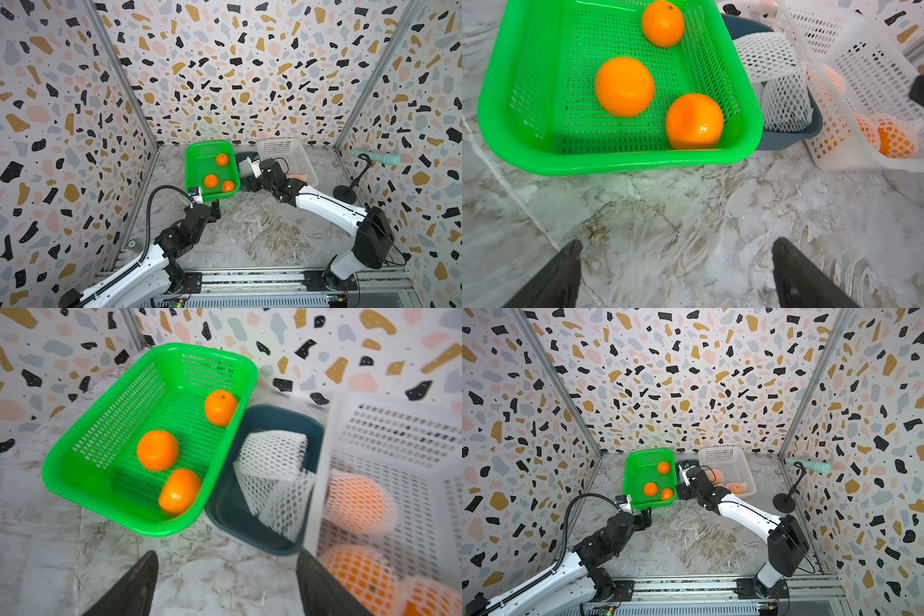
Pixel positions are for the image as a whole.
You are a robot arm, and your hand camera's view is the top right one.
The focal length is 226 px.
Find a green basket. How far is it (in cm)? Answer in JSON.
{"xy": [618, 163], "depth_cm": 18.9}
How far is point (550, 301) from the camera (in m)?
0.07
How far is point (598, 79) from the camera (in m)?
0.27
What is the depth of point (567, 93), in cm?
30.3
